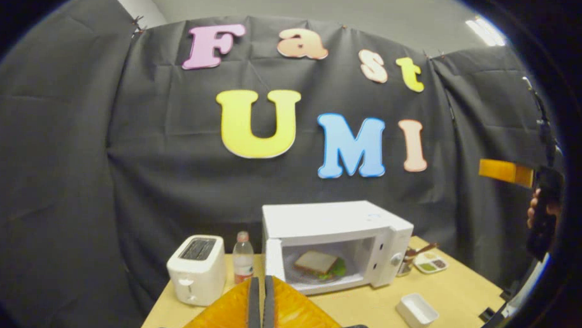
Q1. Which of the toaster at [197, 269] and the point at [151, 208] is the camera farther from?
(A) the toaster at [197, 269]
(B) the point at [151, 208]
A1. B

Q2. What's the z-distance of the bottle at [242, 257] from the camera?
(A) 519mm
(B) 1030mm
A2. A

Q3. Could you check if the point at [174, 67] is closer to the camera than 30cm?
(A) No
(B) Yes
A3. A

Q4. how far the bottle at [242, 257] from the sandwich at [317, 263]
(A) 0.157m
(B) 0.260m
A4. B

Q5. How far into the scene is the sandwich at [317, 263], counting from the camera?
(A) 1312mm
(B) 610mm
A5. B

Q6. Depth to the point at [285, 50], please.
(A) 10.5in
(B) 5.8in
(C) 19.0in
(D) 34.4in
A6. D

